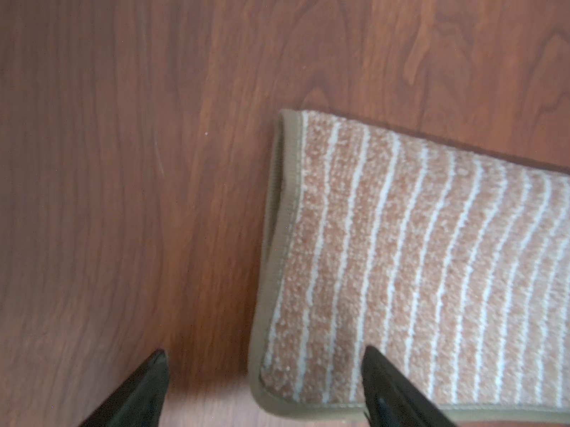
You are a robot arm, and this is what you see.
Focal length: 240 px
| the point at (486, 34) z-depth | 13 cm. |
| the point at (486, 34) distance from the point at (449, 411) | 17 cm. |
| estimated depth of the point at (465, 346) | 12 cm. |
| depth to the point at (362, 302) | 11 cm. |
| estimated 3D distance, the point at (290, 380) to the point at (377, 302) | 5 cm. |
